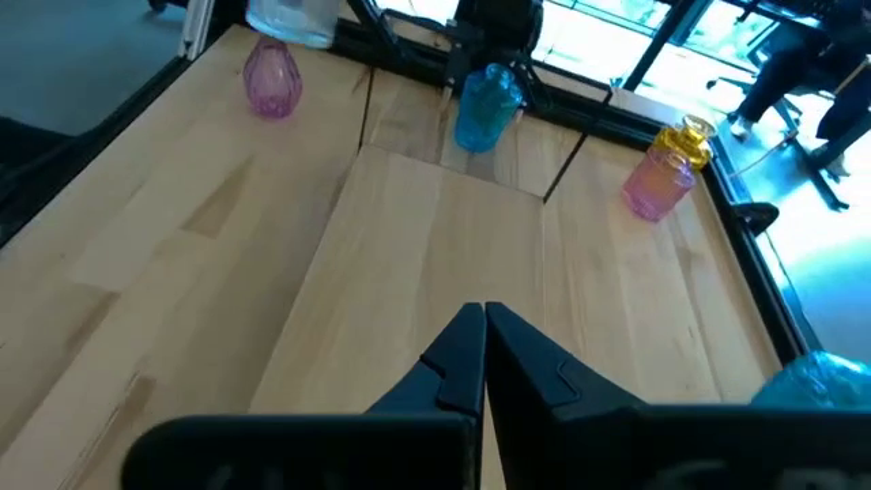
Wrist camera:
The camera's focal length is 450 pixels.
### From the tips of the fingers, how far is it to the pink vase at (274, 80)? Tell me briefly.
Measured at the fingertips, my distance to the pink vase at (274, 80) is 44.2 cm.

